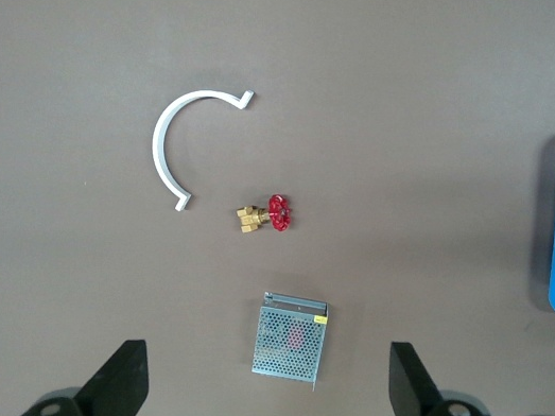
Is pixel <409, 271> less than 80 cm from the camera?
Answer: Yes
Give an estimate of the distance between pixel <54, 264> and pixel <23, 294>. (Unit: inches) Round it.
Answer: Around 3 in, point to point.
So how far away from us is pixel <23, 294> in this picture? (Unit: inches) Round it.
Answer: About 27 in from the camera.
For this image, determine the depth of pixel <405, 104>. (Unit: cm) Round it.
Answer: It's roughly 56 cm from the lens.
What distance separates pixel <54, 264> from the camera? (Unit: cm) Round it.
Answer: Looks like 67 cm.
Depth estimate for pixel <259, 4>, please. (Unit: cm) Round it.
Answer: It's 56 cm away.
